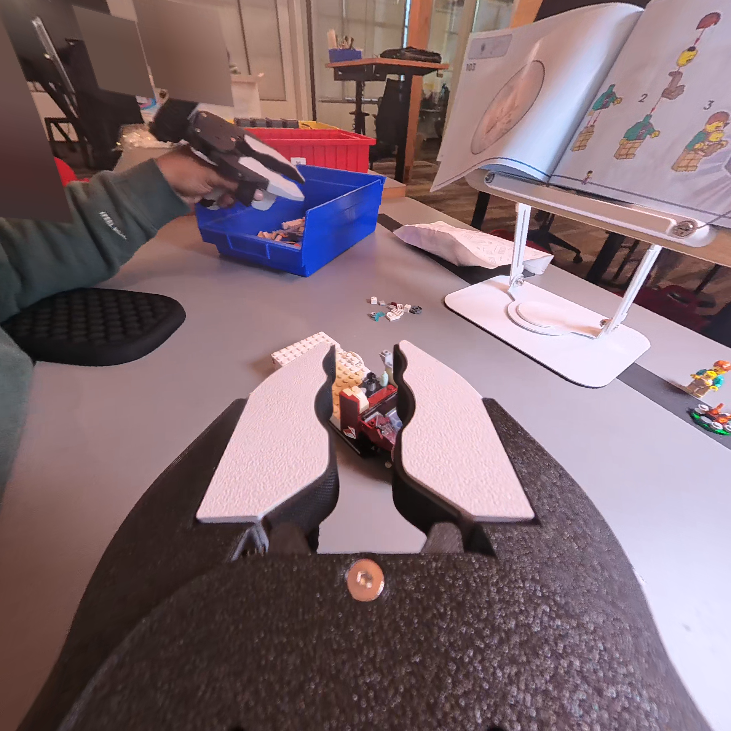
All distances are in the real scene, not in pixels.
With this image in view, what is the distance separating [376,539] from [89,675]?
185mm

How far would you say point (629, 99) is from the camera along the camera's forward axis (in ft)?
0.810

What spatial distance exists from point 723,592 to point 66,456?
0.469 meters

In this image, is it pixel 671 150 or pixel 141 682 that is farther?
pixel 671 150

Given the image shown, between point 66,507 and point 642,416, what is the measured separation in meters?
0.487

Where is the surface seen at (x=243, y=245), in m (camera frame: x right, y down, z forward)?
(-0.194, -0.190, 0.486)

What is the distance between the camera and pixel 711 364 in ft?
1.191

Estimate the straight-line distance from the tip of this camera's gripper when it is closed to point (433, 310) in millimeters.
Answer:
308

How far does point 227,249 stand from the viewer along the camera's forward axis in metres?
0.514

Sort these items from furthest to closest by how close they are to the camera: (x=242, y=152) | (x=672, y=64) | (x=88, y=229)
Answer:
(x=242, y=152)
(x=88, y=229)
(x=672, y=64)

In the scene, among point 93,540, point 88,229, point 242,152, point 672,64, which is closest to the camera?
point 93,540

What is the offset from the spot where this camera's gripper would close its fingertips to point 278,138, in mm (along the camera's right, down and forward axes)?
(-275, -711, 825)

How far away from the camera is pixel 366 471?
0.797ft

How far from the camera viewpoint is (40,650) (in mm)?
160

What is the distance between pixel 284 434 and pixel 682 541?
294 mm

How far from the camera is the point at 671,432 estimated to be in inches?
11.21

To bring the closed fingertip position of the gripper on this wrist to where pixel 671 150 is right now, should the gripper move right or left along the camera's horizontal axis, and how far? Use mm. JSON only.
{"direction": "right", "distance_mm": 234}

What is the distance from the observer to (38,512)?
0.211 meters

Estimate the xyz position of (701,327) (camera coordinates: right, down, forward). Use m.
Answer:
(1.514, -0.171, 1.381)

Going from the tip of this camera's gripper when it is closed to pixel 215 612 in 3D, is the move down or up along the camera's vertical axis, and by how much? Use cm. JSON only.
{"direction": "down", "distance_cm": 4.5}

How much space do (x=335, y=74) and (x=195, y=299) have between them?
4.106 meters

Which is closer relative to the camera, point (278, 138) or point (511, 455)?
point (511, 455)

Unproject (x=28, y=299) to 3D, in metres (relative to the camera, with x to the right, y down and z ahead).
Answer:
(-0.402, -0.079, 0.366)

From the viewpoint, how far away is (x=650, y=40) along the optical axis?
235mm

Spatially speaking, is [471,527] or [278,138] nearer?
[471,527]

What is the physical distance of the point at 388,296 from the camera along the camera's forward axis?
18.01 inches

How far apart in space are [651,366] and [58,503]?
57.4 cm
